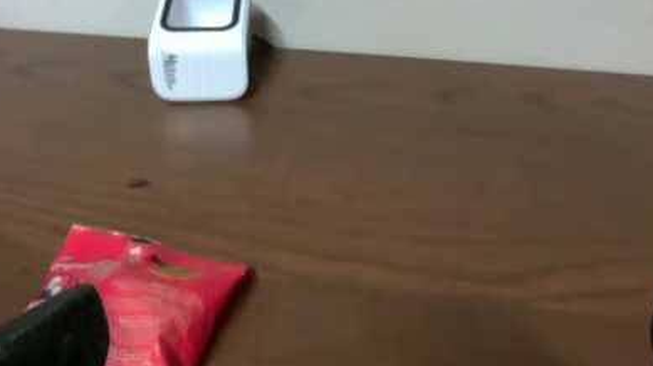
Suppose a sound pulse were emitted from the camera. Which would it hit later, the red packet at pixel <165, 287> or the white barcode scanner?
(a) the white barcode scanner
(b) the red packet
(a) the white barcode scanner
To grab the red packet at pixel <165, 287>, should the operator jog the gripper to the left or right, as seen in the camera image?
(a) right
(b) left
(b) left
